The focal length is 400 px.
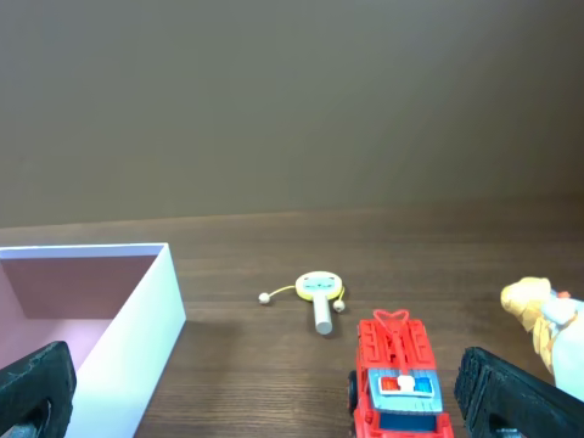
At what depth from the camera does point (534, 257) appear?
1.536ft

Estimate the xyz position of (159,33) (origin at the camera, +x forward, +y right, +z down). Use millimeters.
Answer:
(517, -177, -249)

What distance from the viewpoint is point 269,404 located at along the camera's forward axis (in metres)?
0.308

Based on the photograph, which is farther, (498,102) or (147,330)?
(498,102)

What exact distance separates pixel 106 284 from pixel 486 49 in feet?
1.782

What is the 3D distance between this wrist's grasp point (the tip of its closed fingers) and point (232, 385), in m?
0.259

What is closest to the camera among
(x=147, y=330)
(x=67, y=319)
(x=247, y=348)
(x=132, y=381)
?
(x=132, y=381)

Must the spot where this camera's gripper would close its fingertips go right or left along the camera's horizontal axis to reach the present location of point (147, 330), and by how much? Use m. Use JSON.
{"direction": "left", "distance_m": 0.113}

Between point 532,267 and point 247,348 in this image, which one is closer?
point 247,348

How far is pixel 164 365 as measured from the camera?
349mm

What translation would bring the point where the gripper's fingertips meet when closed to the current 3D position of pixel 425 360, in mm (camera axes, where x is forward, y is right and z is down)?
(155, 88, 54)

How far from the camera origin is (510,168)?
59.8 cm

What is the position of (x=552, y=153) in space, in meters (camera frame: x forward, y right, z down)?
(0.588, 0.378, -0.095)

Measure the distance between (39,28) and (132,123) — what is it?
16.9 centimetres

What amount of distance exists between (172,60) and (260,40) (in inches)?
4.94

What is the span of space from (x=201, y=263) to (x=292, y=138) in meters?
0.225

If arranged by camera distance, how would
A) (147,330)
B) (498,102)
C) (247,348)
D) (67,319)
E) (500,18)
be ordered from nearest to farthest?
(147,330) → (247,348) → (67,319) → (500,18) → (498,102)

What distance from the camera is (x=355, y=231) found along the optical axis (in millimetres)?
558

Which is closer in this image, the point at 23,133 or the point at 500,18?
the point at 500,18

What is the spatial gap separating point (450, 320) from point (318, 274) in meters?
0.143

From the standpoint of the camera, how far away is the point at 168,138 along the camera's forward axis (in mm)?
583

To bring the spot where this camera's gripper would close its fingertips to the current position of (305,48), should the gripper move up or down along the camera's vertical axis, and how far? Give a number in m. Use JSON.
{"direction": "up", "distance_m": 0.262}

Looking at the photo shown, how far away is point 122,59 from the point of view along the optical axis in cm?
53.2

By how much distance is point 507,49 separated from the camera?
52.3 cm

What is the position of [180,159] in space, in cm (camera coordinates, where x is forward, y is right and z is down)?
(59.9, -17.2, -9.1)

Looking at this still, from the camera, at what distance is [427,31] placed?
20.21 inches

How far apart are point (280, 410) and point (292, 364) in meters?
0.047
